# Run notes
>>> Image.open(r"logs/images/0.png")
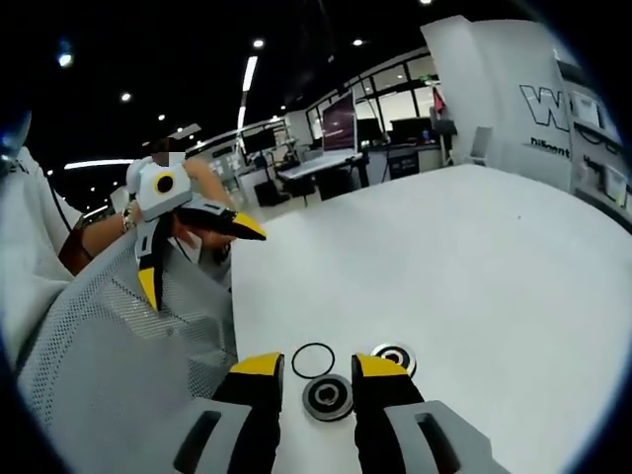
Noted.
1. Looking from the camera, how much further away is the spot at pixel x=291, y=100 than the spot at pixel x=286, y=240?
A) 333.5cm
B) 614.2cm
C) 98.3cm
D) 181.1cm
A
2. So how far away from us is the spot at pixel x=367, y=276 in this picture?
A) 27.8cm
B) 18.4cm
A
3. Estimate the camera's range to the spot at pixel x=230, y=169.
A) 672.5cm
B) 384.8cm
B
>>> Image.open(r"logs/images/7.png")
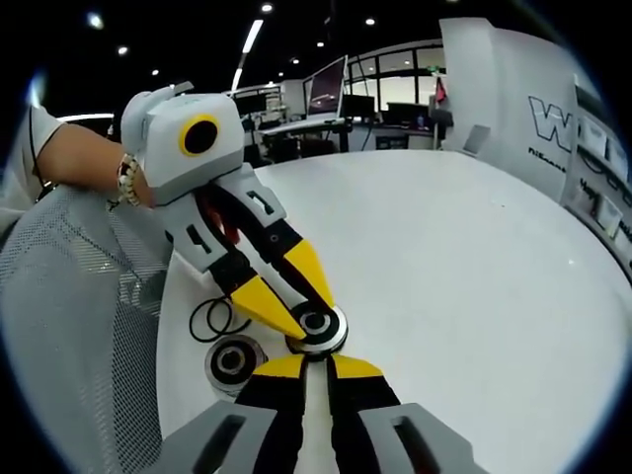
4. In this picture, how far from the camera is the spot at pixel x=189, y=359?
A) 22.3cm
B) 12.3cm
B
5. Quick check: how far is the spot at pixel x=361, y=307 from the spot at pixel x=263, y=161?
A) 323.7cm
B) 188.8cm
A
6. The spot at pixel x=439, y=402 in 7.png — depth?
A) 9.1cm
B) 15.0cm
A
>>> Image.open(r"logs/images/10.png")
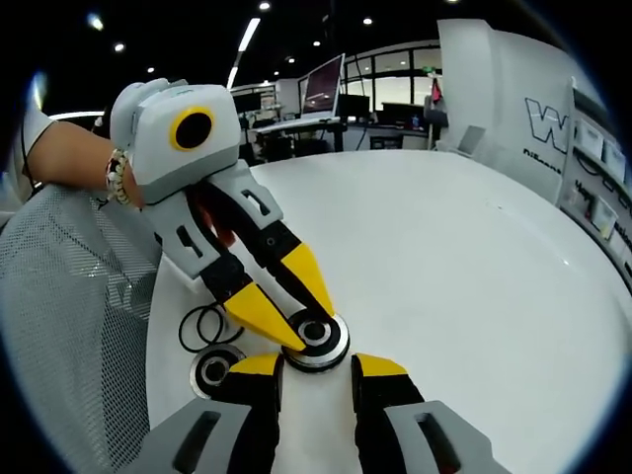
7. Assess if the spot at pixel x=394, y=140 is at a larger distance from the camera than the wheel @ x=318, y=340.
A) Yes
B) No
A
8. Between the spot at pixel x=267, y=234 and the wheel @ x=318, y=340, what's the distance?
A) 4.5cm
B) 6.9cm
B
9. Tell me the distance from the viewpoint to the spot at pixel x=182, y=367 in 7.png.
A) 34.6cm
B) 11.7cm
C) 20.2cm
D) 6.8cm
B
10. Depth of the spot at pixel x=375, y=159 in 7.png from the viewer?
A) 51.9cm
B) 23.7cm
A
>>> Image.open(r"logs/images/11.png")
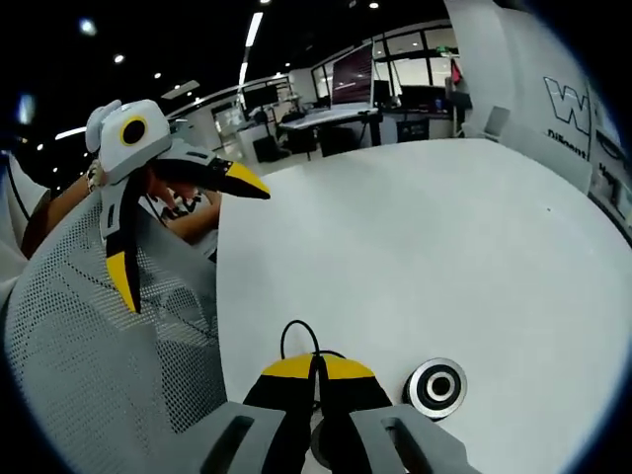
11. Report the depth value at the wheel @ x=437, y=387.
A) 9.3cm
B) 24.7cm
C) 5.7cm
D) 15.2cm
A
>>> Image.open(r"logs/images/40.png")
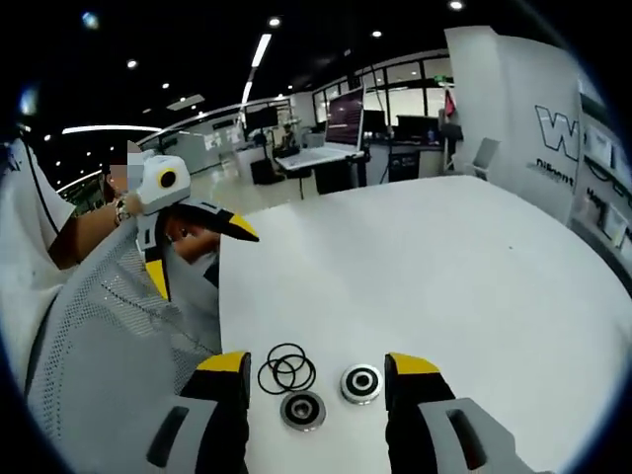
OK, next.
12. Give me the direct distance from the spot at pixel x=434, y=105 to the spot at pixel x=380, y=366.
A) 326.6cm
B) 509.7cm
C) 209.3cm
A
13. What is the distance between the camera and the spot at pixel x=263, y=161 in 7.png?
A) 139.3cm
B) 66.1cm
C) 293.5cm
C
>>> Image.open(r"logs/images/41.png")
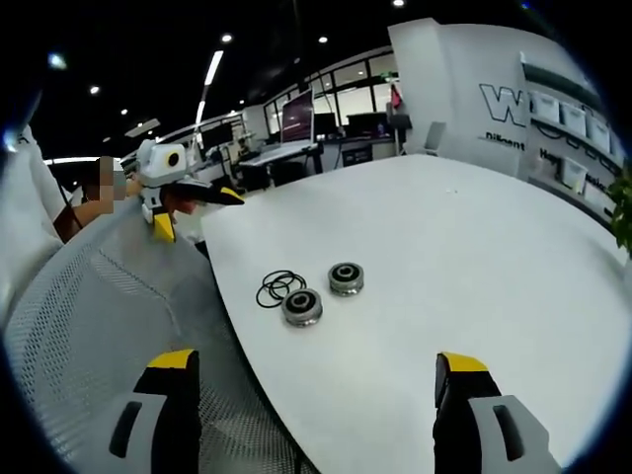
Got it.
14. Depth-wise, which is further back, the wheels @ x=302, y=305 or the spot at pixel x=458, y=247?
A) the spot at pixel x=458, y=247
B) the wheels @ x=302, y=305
A
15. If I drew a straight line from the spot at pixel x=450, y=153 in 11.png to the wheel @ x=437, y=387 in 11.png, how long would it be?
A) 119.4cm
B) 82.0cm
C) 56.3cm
C
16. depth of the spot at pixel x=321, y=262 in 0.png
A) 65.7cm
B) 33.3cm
B
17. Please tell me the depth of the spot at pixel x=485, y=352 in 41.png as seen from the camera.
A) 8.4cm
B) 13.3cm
B
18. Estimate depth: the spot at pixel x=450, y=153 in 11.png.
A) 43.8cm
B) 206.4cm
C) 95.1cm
A
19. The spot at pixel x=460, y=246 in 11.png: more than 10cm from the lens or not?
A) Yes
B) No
A
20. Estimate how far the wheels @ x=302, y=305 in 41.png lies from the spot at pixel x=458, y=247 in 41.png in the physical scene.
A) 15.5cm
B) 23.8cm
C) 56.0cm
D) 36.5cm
B
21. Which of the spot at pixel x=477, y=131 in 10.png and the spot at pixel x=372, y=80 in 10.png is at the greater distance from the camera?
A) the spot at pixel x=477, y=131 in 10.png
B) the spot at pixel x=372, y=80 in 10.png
B
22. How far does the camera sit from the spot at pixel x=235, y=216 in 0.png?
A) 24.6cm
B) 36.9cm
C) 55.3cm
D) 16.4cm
A
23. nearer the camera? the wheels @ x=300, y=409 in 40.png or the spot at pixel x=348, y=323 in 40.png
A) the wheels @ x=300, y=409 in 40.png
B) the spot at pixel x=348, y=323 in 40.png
A
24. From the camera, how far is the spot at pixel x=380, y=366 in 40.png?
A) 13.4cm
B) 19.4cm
B
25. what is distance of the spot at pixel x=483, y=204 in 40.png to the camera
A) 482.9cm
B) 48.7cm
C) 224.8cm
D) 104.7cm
B
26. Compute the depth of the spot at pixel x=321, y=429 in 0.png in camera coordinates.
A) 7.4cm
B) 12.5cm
B
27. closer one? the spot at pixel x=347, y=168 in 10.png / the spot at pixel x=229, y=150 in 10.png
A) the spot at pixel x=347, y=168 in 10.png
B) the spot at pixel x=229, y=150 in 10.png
B
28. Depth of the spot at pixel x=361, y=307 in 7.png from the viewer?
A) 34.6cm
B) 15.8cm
B
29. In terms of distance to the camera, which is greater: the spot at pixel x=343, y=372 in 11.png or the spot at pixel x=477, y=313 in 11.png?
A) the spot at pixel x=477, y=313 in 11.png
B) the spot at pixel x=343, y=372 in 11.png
A
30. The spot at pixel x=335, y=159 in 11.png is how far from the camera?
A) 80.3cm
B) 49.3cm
B
